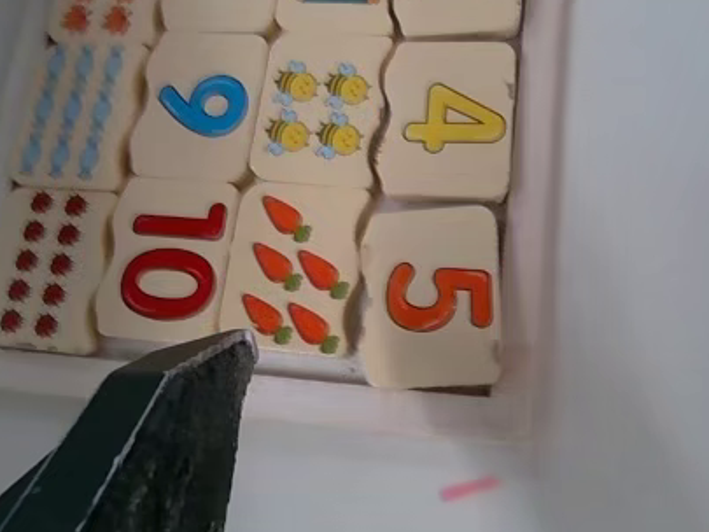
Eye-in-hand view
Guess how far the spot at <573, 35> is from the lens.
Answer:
0.146 meters
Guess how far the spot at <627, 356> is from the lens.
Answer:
0.130 meters
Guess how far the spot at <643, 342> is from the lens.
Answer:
0.130 meters
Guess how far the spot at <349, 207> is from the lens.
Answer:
0.147 meters
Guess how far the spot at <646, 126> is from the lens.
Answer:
0.139 meters
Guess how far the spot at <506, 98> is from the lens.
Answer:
0.144 meters
